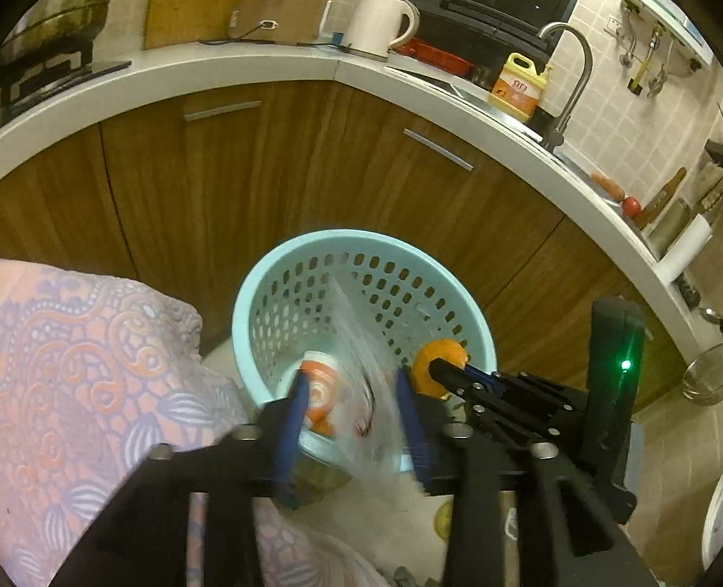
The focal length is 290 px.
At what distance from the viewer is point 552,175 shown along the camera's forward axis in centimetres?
35.9

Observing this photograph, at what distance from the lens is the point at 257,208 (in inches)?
24.20

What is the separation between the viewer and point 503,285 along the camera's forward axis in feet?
1.747

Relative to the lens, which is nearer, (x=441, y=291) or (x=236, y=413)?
(x=236, y=413)

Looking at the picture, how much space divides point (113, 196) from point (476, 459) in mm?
484

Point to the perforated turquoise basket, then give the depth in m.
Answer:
(255, 294), 0.257 m

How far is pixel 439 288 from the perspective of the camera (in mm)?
359

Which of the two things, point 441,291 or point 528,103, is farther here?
point 528,103

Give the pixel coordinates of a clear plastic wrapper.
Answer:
(361, 370)

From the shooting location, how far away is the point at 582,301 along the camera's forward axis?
1.438 feet

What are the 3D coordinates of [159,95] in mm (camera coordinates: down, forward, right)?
(-263, 244, -258)

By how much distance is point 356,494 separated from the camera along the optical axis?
2.297ft

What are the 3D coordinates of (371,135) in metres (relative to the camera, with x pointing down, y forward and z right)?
(-0.317, 0.526, 0.021)

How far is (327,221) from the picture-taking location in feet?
2.380

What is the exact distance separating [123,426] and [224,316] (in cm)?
70.6

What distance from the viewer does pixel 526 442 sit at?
11.7cm

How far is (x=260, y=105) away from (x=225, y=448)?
52.7cm

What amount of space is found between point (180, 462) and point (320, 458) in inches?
5.79

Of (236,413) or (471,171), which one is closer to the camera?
(236,413)
